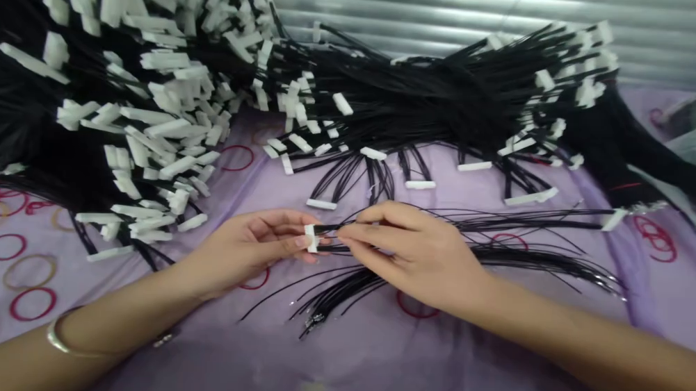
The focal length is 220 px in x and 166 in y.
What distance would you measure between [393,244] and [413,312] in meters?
0.113

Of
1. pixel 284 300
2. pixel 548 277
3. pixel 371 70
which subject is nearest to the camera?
pixel 284 300

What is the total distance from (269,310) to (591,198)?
383 millimetres

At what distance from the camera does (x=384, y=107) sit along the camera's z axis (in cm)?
27.6

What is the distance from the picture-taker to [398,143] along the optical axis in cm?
27.9

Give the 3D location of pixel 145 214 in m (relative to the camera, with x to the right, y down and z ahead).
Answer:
(-0.167, 0.020, 0.165)

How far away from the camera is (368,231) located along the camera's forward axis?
15.7cm

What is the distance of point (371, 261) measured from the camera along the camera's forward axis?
0.526 feet

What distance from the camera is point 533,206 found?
268mm

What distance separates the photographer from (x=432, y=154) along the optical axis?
288mm

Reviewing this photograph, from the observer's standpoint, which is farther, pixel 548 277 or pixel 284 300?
pixel 548 277

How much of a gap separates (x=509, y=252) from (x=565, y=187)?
13.7cm

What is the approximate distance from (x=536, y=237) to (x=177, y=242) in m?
0.376

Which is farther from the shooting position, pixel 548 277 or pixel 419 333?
pixel 548 277

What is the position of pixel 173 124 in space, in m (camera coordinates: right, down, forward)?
(-0.136, -0.073, 0.167)

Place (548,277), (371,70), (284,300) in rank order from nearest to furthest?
(284,300) → (548,277) → (371,70)

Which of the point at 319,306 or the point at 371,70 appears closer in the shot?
the point at 319,306

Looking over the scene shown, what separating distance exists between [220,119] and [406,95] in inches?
8.40

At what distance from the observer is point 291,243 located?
0.566 ft

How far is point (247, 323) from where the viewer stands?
168 mm

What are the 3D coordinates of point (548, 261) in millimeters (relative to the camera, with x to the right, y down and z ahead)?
(204, 90, 234)

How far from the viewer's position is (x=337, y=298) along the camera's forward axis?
7.43 inches

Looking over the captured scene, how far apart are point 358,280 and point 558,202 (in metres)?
0.258
